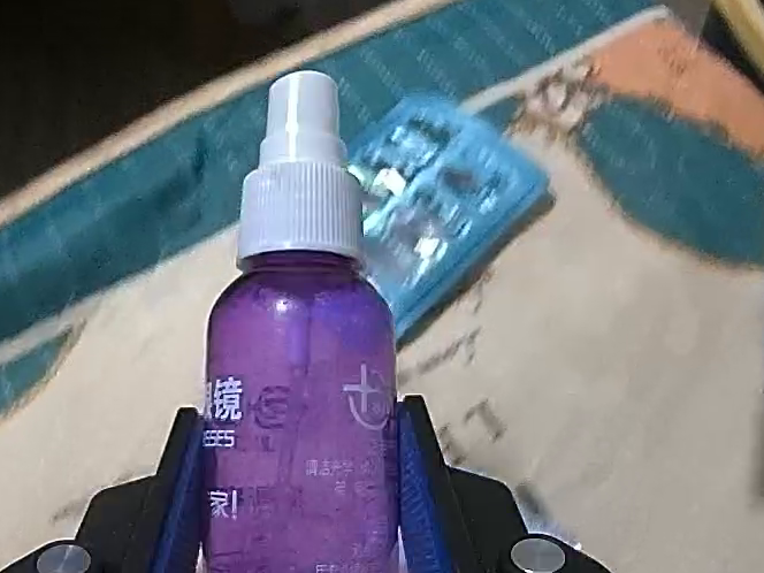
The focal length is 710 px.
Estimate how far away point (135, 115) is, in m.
0.60
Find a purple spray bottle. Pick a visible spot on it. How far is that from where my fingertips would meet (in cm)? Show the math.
Where the fingertips would meet: at (303, 437), depth ≈ 13.1 cm
Purple spray bottle: at (302, 494), depth ≈ 9.9 cm
Forward = object depth - fingertip depth = 9.9 - 13.1 = -3.2 cm
Right of the fingertips ≈ 0.0 cm
Down from the fingertips ≈ 0.1 cm
Total distance = √(forward² + right² + down²) = √((-3.2)² + 0.0² + 0.1²) = 3.2 cm
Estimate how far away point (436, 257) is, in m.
0.24
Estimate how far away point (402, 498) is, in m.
0.10
